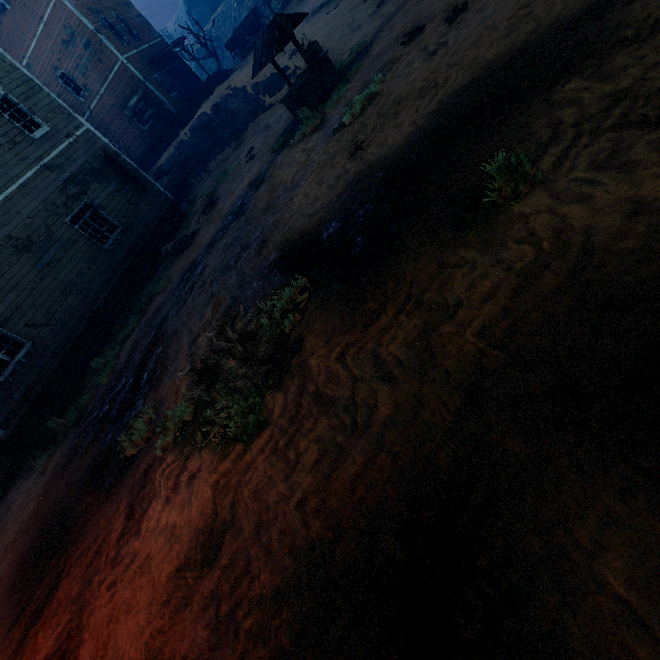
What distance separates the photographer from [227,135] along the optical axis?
20.2 meters

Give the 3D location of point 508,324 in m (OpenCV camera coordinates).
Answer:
(1.25, -0.03, 2.60)

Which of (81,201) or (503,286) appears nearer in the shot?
(503,286)

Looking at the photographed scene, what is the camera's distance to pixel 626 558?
62.5 inches

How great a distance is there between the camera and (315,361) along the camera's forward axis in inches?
152

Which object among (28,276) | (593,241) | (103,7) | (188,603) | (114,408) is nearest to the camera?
(593,241)

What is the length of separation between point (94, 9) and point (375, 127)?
28.5 metres

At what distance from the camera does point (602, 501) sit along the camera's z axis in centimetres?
175

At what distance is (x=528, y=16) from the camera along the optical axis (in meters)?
5.23

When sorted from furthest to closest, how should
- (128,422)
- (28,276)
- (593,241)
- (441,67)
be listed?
(28,276)
(128,422)
(441,67)
(593,241)

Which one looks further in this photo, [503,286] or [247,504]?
[247,504]

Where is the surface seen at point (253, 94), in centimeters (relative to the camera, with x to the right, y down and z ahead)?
(-397, -1214, 1916)

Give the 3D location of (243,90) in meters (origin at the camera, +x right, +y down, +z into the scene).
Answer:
(-4.58, -12.61, 19.52)

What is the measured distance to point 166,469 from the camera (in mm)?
4715

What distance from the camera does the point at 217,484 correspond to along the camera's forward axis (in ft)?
12.7

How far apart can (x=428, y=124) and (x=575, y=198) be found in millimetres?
3166

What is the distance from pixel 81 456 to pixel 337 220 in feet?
23.9

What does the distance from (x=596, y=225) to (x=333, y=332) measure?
7.84ft

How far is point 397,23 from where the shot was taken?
10.4m

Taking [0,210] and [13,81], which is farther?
[13,81]

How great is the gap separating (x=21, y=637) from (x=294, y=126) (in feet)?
44.9

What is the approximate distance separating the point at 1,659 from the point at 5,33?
33045mm

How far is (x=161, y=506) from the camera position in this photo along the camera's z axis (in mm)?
4318
